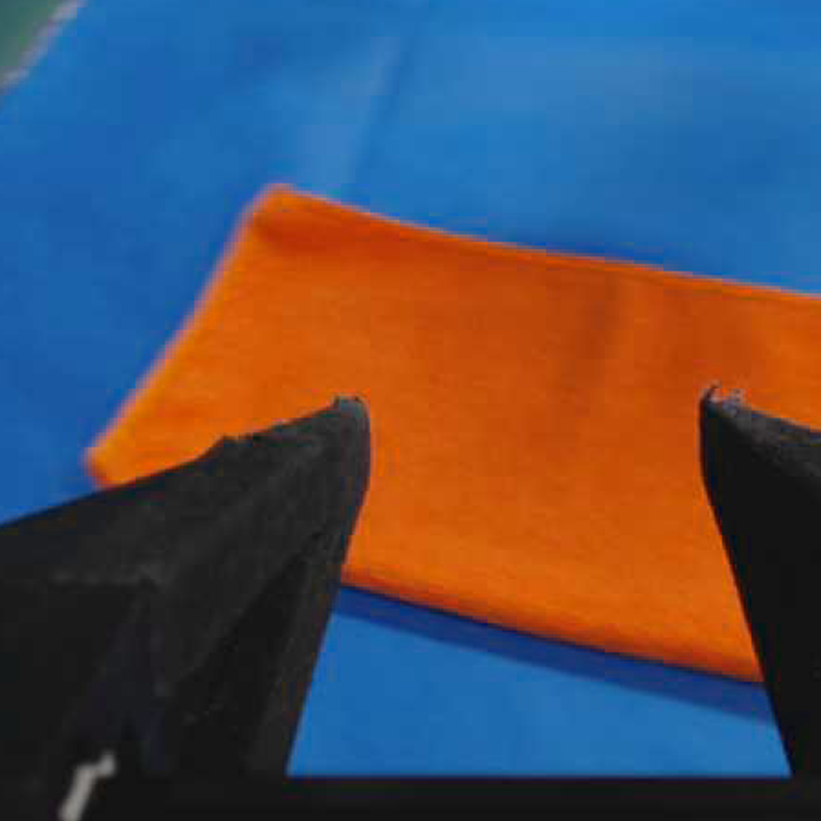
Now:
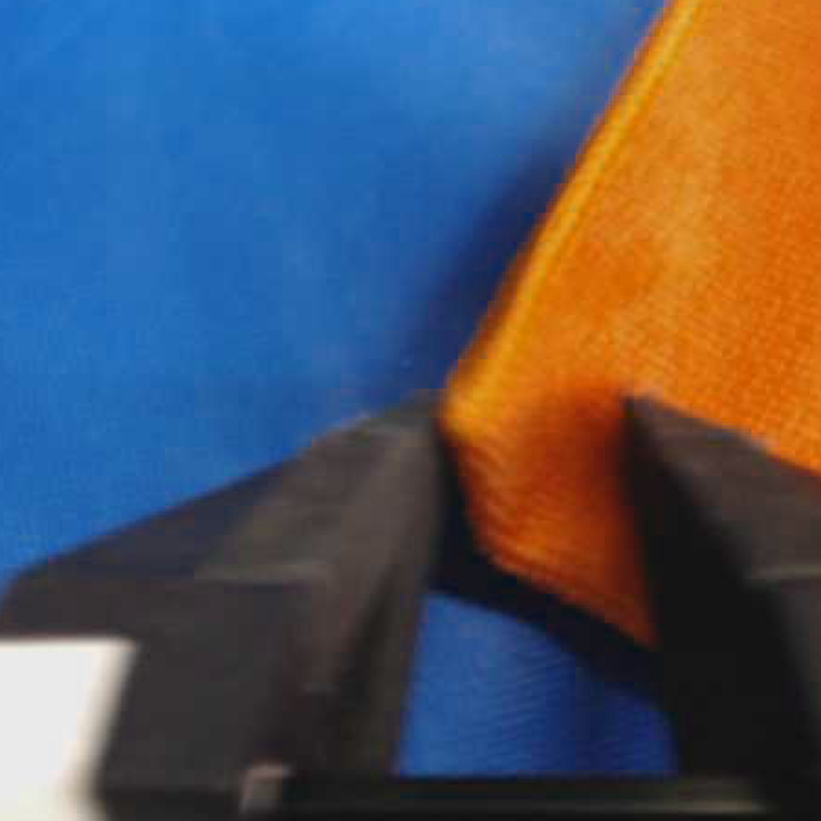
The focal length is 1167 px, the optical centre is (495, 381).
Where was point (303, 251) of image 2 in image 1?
[30, 433]
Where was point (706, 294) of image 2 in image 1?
[212, 412]
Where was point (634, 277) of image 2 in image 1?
[178, 409]
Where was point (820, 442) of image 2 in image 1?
hidden
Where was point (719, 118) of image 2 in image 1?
[219, 347]
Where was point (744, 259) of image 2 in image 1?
[230, 397]
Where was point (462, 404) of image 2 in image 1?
[93, 451]
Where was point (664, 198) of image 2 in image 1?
[192, 380]
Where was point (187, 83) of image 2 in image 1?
out of view
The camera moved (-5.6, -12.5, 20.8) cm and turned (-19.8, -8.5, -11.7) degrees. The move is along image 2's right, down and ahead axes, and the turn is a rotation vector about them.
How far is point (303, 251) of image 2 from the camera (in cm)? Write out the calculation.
Same point in image 1: (30, 433)
Lens distortion: small
With the camera's turn undone = (30, 433) rotated by (19.8, 8.5, 11.7) degrees = (241, -53)
Shift in y = -53 - 251 = -304 px
Pixels from centre = -53 - 381 = -434 px
Depth = (focal length × move down - pixels from centre × move ahead) / shift = (1167 × (-12.5) - (-434) × 20.8) / (-304) = (-14587.5 - (-9027.2)) / (-304) = -5560.3 / (-304) = 18.3 cm
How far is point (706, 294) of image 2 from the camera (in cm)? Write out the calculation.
Same point in image 1: (212, 412)
Lens distortion: small
With the camera's turn undone = (212, 412) rotated by (19.8, 8.5, 11.7) degrees = (421, -42)
Shift in y = -42 - 294 = -336 px
Pixels from centre = -42 - 381 = -423 px
Depth = (focal length × move down - pixels from centre × move ahead) / shift = (1167 × (-12.5) - (-423) × 20.8) / (-336) = (-14587.5 - (-8798.4)) / (-336) = -5789.1 / (-336) = 17.2 cm
